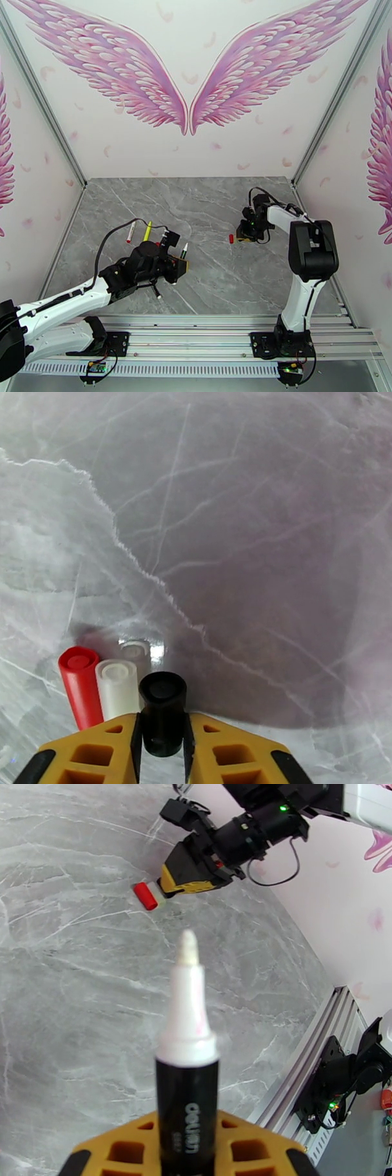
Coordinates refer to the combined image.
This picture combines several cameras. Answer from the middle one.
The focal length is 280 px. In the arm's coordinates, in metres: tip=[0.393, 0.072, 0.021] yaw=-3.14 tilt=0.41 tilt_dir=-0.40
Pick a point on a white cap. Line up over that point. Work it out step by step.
White cap: at (116, 689)
Spot straight below the gripper: (166, 724)
Offset right in the image ≈ -0.020 m
Offset up in the image ≈ 0.011 m
Image right, in the arm's axes = (cos(yaw), sin(yaw)) = (cos(-3.14), sin(-3.14)) = (-1.000, -0.002)
Image up, in the arm's axes = (-sin(yaw), cos(yaw)) = (0.002, -1.000)
Move = offset right × image right + offset up × image up = -0.020 × (-1.000, -0.002) + 0.011 × (0.002, -1.000) = (0.020, -0.011) m
Target = tip + move = (0.393, 0.072) + (0.020, -0.011) = (0.413, 0.061) m
Distance to move = √(0.020² + (-0.011)²) = 0.023 m
Already lined up (within 0.02 m)? 0.023 ≥ 0.02, so no
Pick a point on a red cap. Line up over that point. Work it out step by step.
Red cap: at (80, 689)
Spot straight below the gripper: (166, 724)
Offset right in the image ≈ -0.034 m
Offset up in the image ≈ 0.007 m
Image right, in the arm's axes = (cos(yaw), sin(yaw)) = (cos(-3.14), sin(-3.14)) = (-1.000, -0.002)
Image up, in the arm's axes = (-sin(yaw), cos(yaw)) = (0.002, -1.000)
Move = offset right × image right + offset up × image up = -0.034 × (-1.000, -0.002) + 0.007 × (0.002, -1.000) = (0.034, -0.007) m
Target = tip + move = (0.393, 0.072) + (0.034, -0.007) = (0.427, 0.065) m
Distance to move = √(0.034² + (-0.007)²) = 0.035 m
Already lined up (within 0.02 m)? 0.035 ≥ 0.02, so no
